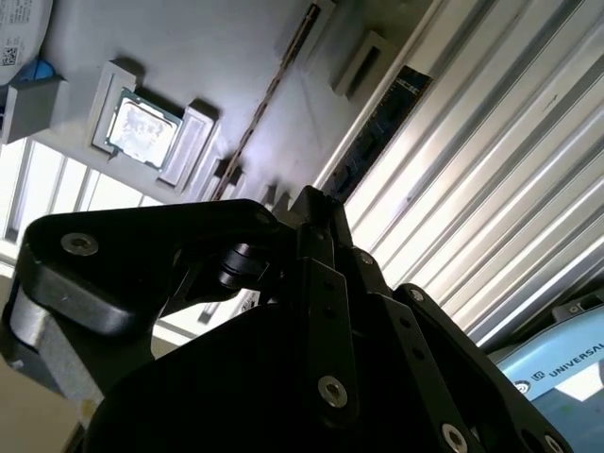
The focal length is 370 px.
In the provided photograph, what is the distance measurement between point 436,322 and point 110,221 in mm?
88

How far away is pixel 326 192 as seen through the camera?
15.6 cm

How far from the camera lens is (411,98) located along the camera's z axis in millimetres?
125

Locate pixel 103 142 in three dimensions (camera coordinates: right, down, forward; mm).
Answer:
(-120, -50, 225)

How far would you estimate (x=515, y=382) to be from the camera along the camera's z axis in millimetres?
294

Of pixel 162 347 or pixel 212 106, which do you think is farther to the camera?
pixel 162 347

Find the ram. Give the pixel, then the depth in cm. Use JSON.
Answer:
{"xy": [268, 94], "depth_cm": 21.9}

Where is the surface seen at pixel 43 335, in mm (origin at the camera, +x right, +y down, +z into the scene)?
(-50, 21, 72)

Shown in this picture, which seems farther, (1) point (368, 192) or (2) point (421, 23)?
(1) point (368, 192)

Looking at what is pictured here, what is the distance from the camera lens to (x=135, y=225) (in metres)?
0.085

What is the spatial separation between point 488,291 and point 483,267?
0.99 inches

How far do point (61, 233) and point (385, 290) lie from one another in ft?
0.272

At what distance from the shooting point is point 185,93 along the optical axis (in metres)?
0.220

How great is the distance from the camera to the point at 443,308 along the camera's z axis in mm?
307

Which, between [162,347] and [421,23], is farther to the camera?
[162,347]

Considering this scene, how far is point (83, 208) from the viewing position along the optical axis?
25.9 cm

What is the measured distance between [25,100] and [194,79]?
3.47 inches

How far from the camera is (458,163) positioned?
0.246 m
